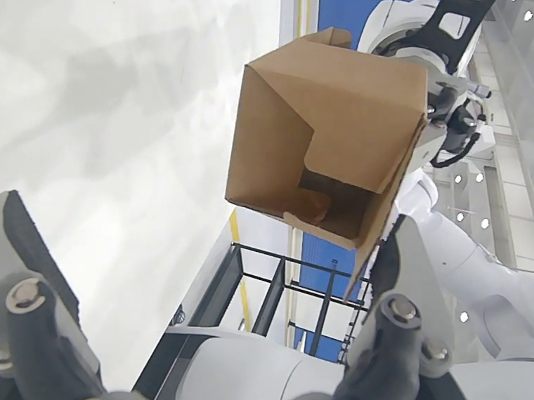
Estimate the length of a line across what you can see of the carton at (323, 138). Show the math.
True size ≈ 8.3 cm
Edges: (238, 104), (405, 172)
Apparent size = √((405 − 238)² + (172 − 104)²) = 180 px
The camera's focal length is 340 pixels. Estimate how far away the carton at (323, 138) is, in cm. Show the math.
Distance from the camera = focal length × true size / apparent size = 340 × 8.3 / 180 = 15.7 cm
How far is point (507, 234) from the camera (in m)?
4.58
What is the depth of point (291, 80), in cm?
14.9
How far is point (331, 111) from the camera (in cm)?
14.6
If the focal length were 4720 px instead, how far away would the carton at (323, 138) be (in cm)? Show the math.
Distance from the camera = focal length × true size / apparent size = 4720 × 8.3 / 180 = 217.6 cm
